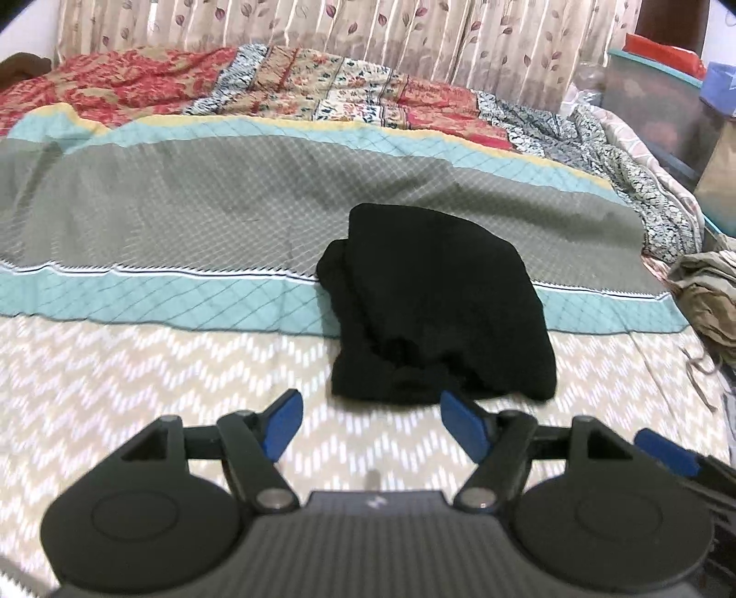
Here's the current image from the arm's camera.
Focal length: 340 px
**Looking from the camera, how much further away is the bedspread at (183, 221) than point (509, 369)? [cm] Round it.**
The bedspread at (183, 221) is farther by 11 cm.

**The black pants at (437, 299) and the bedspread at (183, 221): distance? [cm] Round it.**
That's roughly 35 cm.

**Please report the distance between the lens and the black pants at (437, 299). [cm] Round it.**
Its depth is about 28 cm.

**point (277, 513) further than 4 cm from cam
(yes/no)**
Yes

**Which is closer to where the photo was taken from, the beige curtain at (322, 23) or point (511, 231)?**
Should be point (511, 231).

